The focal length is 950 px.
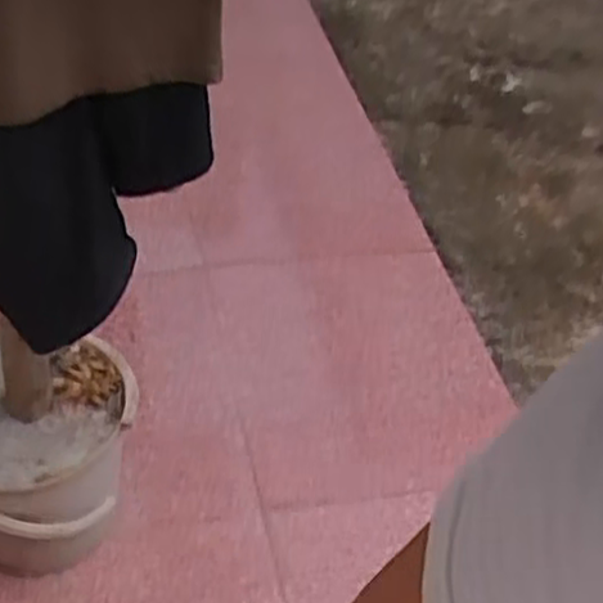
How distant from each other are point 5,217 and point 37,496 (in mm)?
395

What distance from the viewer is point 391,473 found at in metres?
1.62

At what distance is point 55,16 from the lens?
837 mm

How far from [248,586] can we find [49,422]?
15.26 inches

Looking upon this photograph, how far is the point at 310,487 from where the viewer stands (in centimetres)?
153.3

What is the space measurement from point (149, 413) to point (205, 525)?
21.3 centimetres

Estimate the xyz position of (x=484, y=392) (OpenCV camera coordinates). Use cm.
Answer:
(34.5, 17.3, 179.2)

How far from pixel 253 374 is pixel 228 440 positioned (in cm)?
14.9

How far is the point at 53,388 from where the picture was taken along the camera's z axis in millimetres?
1236

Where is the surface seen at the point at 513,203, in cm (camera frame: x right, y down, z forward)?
(57.5, -26.4, 259.1)

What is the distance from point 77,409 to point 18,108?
17.88 inches

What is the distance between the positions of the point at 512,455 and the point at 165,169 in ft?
2.56

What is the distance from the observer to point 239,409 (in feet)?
5.24

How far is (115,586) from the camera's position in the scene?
1.33 m

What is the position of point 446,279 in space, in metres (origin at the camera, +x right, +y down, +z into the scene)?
(0.320, -0.047, 2.094)

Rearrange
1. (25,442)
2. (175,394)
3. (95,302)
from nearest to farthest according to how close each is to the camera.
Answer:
1. (95,302)
2. (25,442)
3. (175,394)

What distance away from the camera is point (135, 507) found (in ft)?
4.67

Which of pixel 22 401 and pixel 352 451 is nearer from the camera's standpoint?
pixel 22 401

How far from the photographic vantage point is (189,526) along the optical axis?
1.43 m

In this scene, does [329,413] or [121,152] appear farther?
[329,413]

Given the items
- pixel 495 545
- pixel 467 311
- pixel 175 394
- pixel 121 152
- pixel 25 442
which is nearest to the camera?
pixel 495 545

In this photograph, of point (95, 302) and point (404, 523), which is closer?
point (95, 302)

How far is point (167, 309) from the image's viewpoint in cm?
174.2
